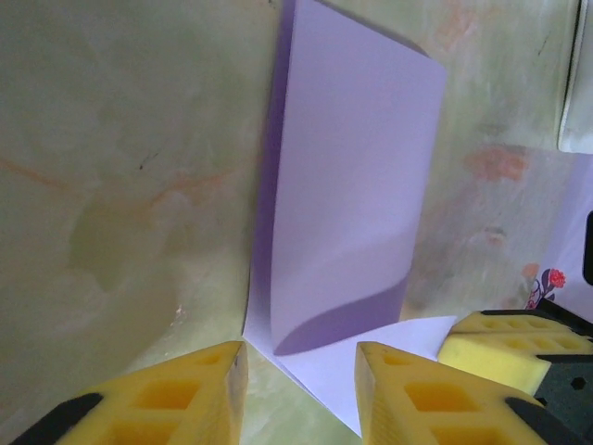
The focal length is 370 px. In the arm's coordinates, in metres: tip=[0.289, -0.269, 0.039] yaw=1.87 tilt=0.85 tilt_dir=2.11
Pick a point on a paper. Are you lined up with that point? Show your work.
Paper: at (355, 104)
Going straight down, the gripper lands at: (237, 299)
Error right in the picture ~ 0.050 m
Error up in the picture ~ 0.057 m
Picture right, in the arm's axes = (cos(yaw), sin(yaw)) = (cos(1.87), sin(1.87)) = (-0.295, 0.956)
Picture up, in the arm's axes = (-sin(yaw), cos(yaw)) = (-0.956, -0.295)
Move = error right * picture right + error up * picture up = 0.050 * (-0.295, 0.956) + 0.057 * (-0.956, -0.295) = (-0.069, 0.031) m
New position = tip + move = (0.289, -0.269) + (-0.069, 0.031) = (0.220, -0.238) m
Distance to move = sqrt((-0.069)**2 + 0.031**2) = 0.076 m
Lined up (within 0.02 m)? 0.076 >= 0.02, so no
